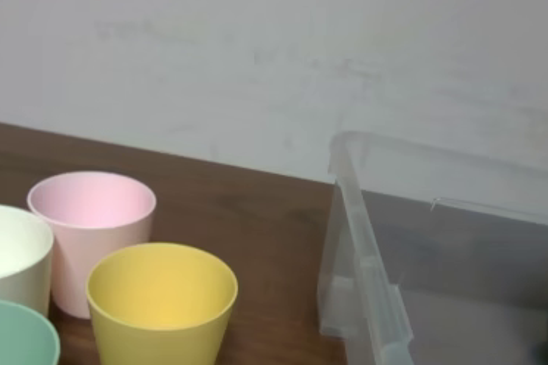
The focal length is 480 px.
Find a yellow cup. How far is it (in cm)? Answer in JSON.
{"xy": [162, 289], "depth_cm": 29.2}
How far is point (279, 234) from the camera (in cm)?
48.9
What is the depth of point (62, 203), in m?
0.330
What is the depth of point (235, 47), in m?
0.533
